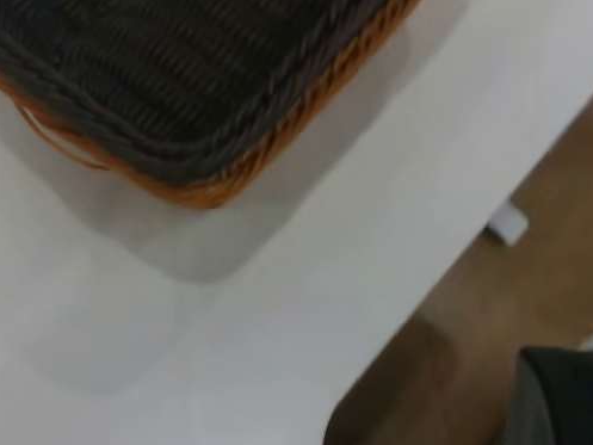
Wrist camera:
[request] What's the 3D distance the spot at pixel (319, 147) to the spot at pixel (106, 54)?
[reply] 14.8 cm.
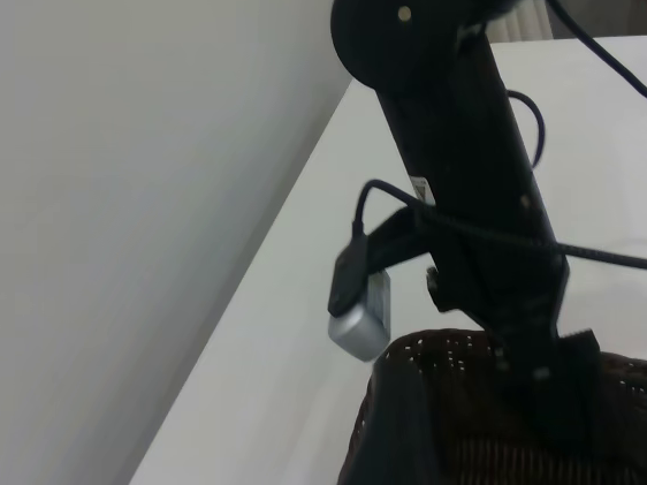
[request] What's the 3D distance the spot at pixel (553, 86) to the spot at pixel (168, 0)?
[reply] 41.1 cm.
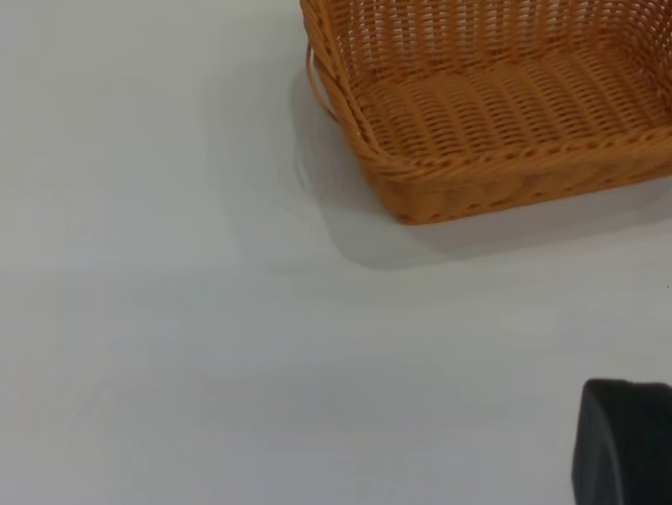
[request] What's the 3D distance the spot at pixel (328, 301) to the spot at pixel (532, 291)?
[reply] 13.0 cm.
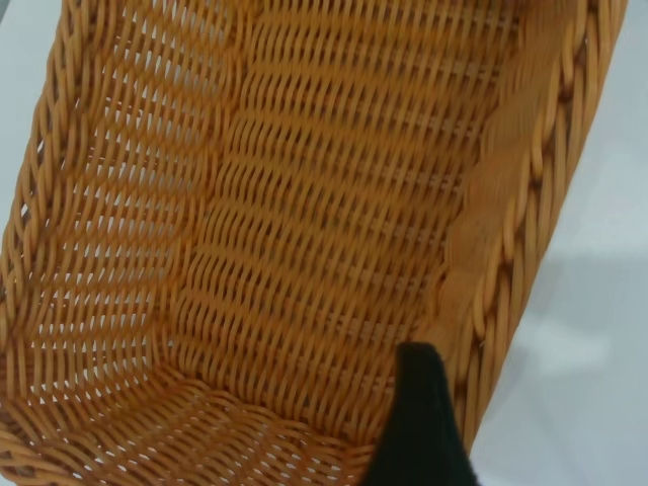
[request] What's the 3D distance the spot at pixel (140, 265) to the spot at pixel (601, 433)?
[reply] 21.9 cm.
